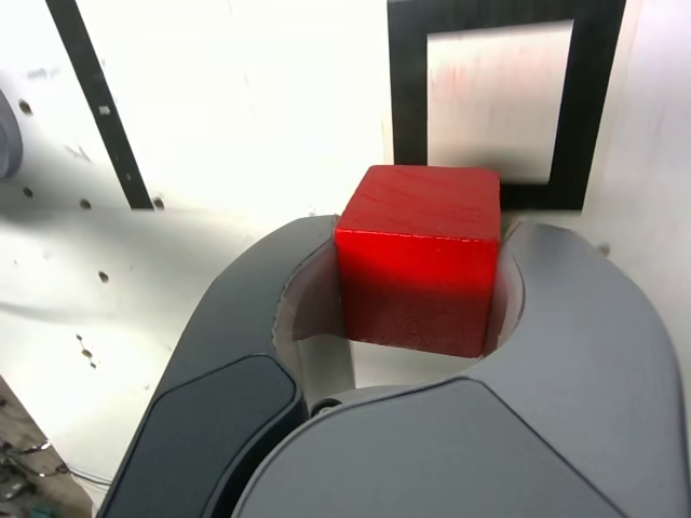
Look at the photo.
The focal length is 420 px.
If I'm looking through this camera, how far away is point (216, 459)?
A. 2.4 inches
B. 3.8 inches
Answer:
A
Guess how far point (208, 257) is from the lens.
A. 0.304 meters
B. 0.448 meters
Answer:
A
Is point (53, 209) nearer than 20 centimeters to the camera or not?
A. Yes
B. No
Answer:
B
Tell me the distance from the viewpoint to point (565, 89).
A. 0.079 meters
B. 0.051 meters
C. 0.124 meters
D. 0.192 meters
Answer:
D
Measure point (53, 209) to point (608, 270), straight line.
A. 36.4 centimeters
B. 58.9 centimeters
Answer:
A
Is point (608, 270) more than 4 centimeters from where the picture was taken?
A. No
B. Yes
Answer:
B
